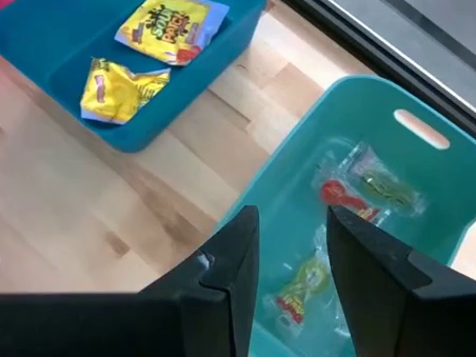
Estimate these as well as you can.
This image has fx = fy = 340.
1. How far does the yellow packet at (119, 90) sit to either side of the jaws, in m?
left: 0.134 m
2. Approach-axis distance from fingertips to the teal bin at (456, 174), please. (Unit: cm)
14.5 cm
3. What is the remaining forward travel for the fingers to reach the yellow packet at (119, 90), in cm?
18.8 cm
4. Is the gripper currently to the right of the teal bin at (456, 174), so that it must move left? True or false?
false
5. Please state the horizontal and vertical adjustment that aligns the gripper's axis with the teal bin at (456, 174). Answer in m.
right: 0.131 m; down: 0.041 m
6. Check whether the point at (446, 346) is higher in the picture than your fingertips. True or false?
false
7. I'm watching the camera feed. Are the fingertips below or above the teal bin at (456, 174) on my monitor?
below
